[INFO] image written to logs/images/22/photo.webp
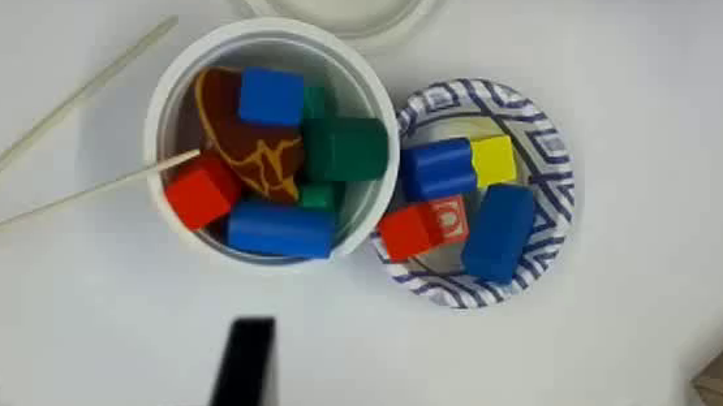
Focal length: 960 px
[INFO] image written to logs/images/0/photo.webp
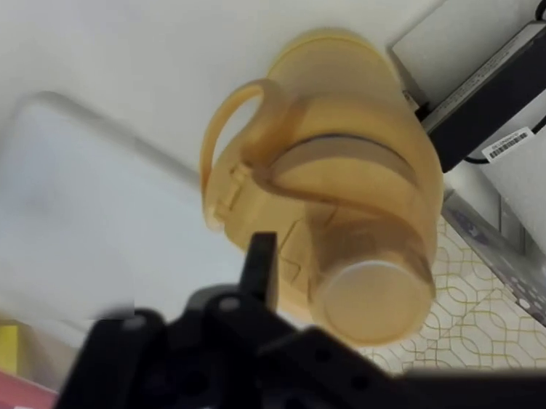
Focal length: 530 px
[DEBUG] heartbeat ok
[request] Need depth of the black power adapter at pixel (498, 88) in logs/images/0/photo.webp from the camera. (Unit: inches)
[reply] 12.3 inches.
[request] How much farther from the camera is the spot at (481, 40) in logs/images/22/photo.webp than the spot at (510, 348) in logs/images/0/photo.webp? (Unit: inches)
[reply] 13.9 inches.
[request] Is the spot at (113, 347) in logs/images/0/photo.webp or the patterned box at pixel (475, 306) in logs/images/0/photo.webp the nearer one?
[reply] The spot at (113, 347) in logs/images/0/photo.webp.
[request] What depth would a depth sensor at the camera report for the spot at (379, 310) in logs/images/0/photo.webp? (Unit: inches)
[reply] 6.4 inches.
